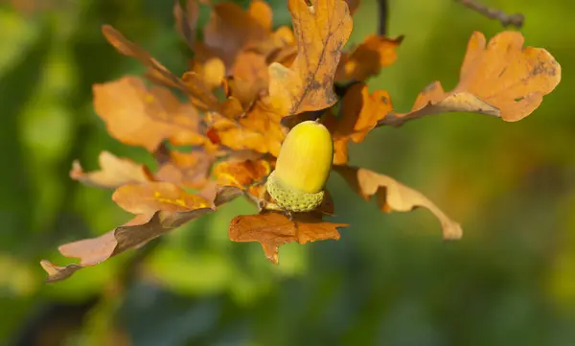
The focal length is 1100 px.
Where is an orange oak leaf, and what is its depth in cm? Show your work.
Location: (134, 231)
Edges: (44, 269), (236, 189)
Size in the image = √((236 - 44)² + (269 - 189)²) = 208 px
True size ≈ 6.4 cm
Distance from the camera = focal length · true size / size in the image = 1100 · 6.4 / 208 = 33.8 cm
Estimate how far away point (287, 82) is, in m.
0.340
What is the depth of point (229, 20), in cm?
39.2
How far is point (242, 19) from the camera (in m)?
0.391
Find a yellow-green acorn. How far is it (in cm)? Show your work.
Location: (302, 168)
Edges: (288, 211), (316, 122)
Size in the image = √((316 - 288)² + (211 - 122)²) = 93 px
True size ≈ 2.8 cm
Distance from the camera = focal length · true size / size in the image = 1100 · 2.8 / 93 = 33.1 cm
